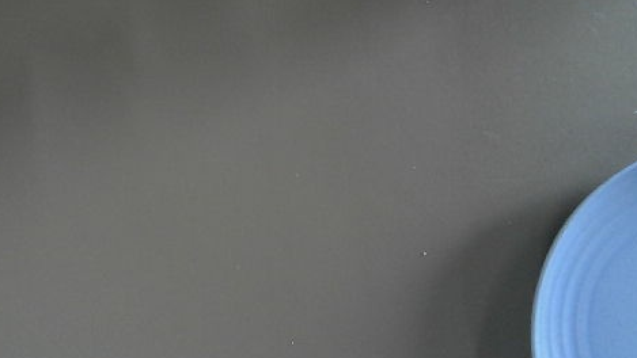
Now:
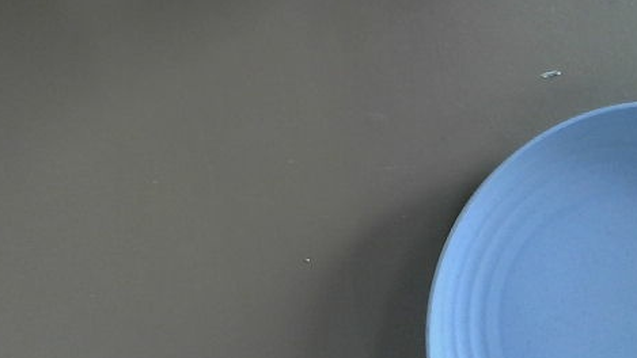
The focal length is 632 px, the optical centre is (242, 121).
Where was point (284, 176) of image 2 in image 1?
[408, 181]
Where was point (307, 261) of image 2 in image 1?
[423, 255]
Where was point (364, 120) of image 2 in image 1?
[480, 137]
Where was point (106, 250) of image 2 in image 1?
[250, 231]
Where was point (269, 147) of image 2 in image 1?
[396, 154]
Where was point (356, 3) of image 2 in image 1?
[479, 37]
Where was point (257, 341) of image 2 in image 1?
[375, 321]
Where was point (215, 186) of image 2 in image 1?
[347, 184]
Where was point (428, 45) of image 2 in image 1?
[538, 78]
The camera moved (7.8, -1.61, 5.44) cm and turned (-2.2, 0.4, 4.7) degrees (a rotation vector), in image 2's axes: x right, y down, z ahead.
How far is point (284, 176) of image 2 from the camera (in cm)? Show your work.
Same point in image 1: (408, 181)
Lens distortion: small
With the camera's turn undone = (408, 181) rotated by (2.2, -0.4, -4.7) degrees = (406, 143)
Parallax in x = 406 - 284 = 122 px
Pixels from centre = 406 - 242 = 164 px
Depth = (focal length * move right - pixels from centre * move ahead) / parallax = (632 * 7.8 - 164 * 5.44) / 122 = (4929.6 - 892.16) / 122 = 4037.44 / 122 = 33.1 cm
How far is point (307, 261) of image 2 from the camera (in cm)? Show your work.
Same point in image 1: (423, 255)
Lens distortion: small
With the camera's turn undone = (423, 255) rotated by (2.2, -0.4, -4.7) degrees = (426, 215)
Parallax in x = 426 - 307 = 119 px
Pixels from centre = 426 - 242 = 184 px
Depth = (focal length * move right - pixels from centre * move ahead) / parallax = (632 * 7.8 - 184 * 5.44) / 119 = (4929.6 - 1000.96) / 119 = 3928.64 / 119 = 33.0 cm
